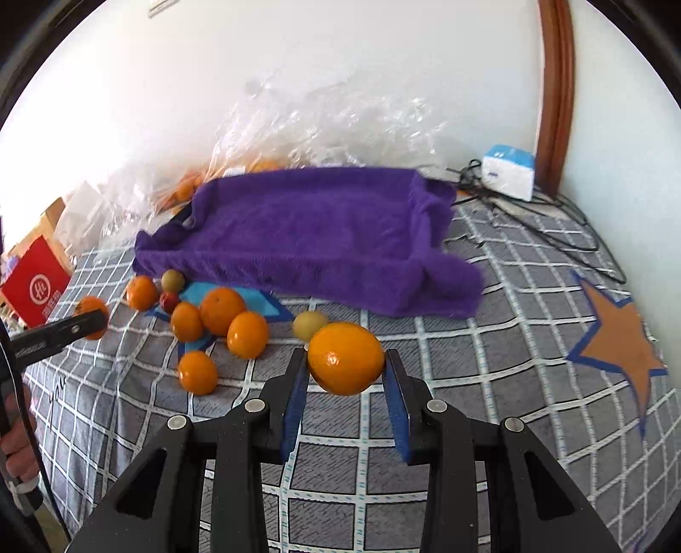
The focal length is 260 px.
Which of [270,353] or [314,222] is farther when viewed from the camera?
[314,222]

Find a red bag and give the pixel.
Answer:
(36, 287)

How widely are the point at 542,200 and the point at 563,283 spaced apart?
0.231 m

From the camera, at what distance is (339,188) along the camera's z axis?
34.9cm

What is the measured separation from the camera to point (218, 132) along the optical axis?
1.292ft

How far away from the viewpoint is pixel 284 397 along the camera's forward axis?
0.078m

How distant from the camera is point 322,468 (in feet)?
0.414

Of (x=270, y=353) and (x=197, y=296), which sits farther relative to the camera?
(x=197, y=296)

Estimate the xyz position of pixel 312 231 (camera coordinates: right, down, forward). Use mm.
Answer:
(-37, -65, 287)

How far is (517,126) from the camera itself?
0.384m

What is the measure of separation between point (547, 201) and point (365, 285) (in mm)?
400

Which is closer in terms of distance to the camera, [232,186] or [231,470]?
[231,470]

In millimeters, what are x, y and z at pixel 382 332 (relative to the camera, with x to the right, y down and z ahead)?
(28, 32, 193)

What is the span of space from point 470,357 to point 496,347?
0.88 inches

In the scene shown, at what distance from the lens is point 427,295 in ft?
0.633

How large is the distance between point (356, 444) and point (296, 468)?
39 millimetres

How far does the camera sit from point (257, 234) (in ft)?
0.964

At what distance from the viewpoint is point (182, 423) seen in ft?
0.195
